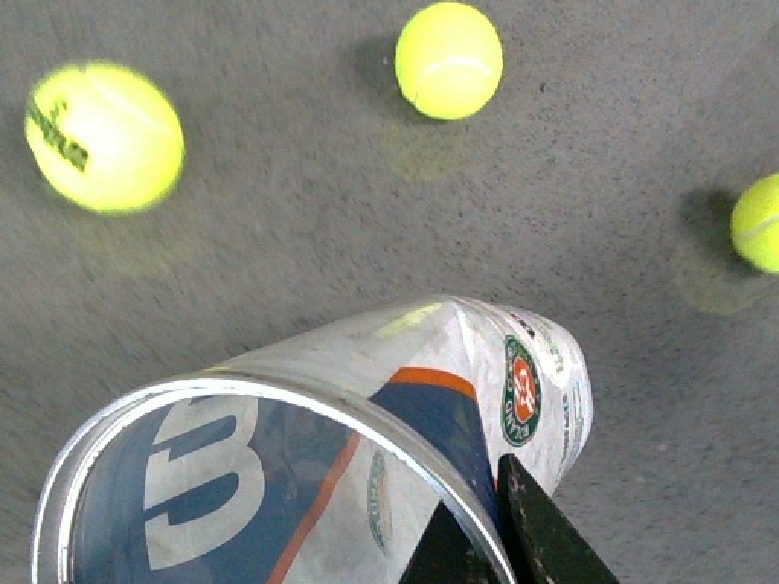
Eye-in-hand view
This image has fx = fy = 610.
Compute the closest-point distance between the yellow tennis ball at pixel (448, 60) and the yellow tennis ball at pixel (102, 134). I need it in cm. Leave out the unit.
13.4
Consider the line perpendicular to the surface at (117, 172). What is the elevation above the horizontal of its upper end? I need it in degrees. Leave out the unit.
31
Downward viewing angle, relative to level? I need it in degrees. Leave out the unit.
60
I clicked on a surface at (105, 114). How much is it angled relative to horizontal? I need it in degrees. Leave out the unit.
19
